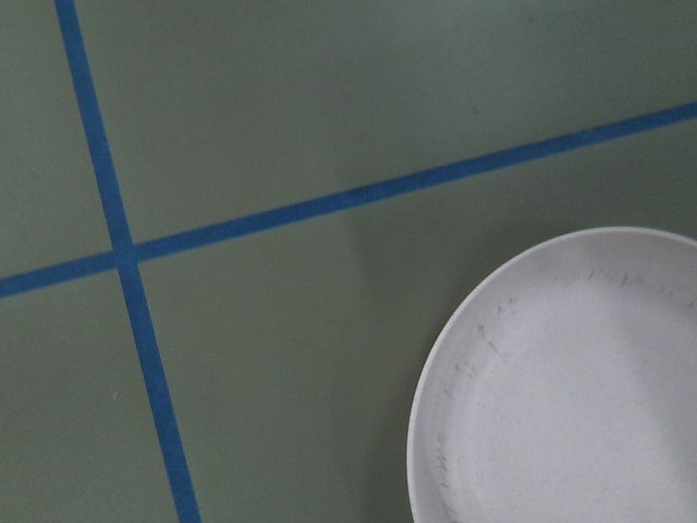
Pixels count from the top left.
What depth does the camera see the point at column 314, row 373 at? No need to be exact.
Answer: 26 cm.
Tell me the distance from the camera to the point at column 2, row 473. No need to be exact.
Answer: 24 cm.
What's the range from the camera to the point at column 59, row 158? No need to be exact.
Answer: 26 cm.
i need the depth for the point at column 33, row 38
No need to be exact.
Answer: 27 cm.
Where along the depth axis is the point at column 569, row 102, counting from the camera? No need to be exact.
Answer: 29 cm.
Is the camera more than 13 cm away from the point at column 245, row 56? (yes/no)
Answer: Yes.
